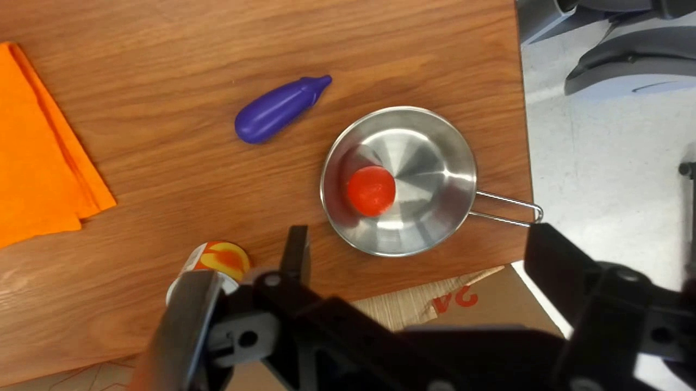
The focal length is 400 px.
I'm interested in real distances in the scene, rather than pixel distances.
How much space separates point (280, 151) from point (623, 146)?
3.861ft

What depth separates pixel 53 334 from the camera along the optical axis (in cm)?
39.7

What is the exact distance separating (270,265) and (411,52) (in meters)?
0.238

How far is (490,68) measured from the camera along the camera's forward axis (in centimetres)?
35.0

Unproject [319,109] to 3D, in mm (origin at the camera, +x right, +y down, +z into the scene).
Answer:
(-26, -77, 350)

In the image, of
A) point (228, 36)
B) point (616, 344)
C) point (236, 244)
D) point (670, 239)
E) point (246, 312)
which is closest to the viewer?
point (616, 344)

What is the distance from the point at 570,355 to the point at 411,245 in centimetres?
30.9

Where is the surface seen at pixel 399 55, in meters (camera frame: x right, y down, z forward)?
(0.042, -0.121, 0.340)

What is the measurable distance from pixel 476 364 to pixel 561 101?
120.3 centimetres

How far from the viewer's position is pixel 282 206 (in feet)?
1.234

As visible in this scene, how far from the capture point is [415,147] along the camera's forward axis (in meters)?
0.366

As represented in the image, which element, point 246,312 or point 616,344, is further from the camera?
point 246,312

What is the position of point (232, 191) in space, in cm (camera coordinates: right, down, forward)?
(-10.8, -0.5, 36.6)

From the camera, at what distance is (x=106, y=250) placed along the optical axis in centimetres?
37.0

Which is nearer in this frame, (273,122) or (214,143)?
(273,122)

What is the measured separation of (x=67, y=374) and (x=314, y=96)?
38.3 centimetres

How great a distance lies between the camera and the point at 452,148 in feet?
1.165

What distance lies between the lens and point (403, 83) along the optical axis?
1.144 ft

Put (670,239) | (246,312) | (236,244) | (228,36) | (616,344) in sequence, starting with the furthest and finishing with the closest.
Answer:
(670,239), (236,244), (228,36), (246,312), (616,344)

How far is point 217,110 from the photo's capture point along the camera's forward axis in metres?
0.341

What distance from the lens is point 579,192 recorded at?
3.958 feet

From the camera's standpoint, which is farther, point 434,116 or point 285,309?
point 434,116

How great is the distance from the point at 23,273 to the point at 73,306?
5.2cm
